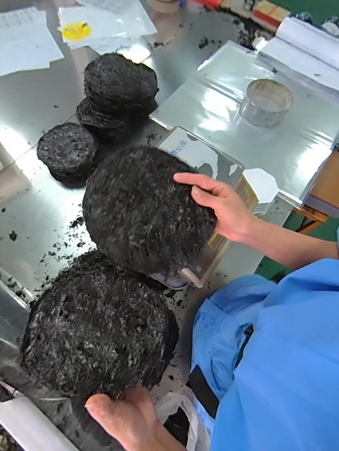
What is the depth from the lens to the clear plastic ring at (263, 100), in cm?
102.8
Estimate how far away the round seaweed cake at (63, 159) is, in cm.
86.7
